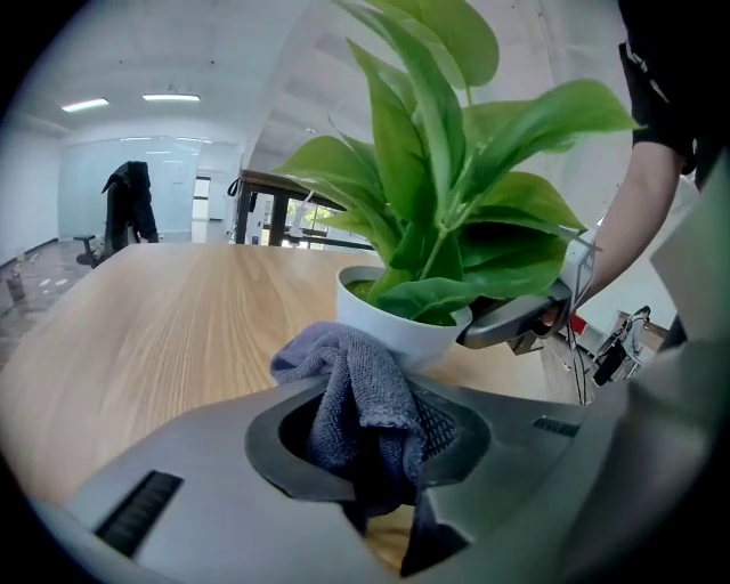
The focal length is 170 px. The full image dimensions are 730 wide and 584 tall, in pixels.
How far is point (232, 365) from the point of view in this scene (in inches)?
5.20

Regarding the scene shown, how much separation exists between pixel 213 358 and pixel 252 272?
25.2cm

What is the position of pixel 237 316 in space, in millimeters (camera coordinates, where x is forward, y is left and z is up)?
(196, 166, -33)

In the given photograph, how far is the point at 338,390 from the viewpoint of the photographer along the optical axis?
82 mm

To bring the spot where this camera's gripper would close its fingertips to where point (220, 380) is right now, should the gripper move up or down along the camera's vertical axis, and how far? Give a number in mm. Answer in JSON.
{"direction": "down", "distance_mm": 24}

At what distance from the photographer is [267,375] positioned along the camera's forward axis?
13.6 centimetres

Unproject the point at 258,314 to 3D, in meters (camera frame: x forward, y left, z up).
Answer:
(0.214, 0.145, -0.031)

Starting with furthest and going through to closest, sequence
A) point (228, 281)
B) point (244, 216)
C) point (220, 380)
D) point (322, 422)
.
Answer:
point (244, 216), point (228, 281), point (220, 380), point (322, 422)

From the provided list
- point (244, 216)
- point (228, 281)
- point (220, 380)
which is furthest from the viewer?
point (244, 216)

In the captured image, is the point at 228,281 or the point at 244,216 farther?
the point at 244,216

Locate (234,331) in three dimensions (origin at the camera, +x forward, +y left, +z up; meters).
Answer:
(0.171, 0.152, -0.047)

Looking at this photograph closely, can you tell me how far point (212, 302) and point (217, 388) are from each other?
0.151 m

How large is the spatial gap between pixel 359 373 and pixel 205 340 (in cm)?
17.8

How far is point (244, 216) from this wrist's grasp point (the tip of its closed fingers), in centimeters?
75.4

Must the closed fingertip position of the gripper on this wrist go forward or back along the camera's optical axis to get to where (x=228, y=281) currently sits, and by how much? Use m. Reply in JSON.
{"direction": "forward", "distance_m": 0.161}

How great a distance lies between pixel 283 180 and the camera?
58.7 cm

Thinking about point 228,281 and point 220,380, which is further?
point 228,281

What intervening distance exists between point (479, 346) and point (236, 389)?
0.656ft

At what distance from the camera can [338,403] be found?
0.077 metres

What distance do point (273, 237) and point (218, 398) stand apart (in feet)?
2.349

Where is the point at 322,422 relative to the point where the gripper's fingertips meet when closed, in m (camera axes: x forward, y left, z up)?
(-0.041, 0.028, -0.009)

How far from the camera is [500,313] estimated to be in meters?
0.111

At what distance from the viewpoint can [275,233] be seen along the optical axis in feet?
2.215

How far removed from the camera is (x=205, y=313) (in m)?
0.179

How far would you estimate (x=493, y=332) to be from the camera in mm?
108

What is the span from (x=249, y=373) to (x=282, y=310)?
0.118 m
